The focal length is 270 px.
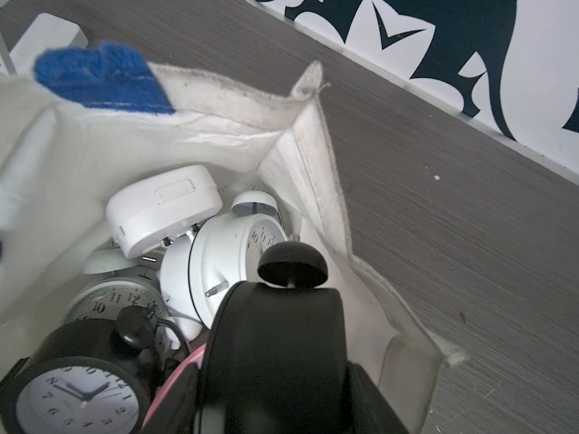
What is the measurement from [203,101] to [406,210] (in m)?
0.33

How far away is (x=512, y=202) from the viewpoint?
0.41m

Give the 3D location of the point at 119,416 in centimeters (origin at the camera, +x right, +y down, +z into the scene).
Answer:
(-13.7, 14.9, 21.2)

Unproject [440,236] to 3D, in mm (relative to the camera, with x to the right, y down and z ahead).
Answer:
(205, 25, 380)

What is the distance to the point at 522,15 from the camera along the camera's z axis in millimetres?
341

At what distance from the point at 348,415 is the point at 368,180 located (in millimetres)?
342

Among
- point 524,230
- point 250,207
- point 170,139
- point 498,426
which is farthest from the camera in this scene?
point 524,230

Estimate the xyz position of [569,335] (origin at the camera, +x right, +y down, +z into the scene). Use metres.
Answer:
(0.356, 0.141, 0.357)

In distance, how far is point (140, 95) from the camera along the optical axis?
11.8cm

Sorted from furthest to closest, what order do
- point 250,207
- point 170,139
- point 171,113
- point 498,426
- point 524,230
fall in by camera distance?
point 524,230 → point 498,426 → point 250,207 → point 170,139 → point 171,113

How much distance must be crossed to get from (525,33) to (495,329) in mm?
346

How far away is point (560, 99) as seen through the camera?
0.39 metres

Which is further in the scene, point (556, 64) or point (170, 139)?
point (556, 64)

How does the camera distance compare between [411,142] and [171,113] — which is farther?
[411,142]

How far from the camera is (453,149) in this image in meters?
0.42

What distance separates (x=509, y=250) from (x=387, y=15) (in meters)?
0.36

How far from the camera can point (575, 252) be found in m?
0.39

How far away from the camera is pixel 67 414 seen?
8.14 inches

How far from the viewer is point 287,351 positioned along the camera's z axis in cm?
8.7

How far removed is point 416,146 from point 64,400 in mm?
482

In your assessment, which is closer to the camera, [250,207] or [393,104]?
[250,207]

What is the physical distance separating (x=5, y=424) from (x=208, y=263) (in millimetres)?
180

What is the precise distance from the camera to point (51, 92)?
4.28 inches
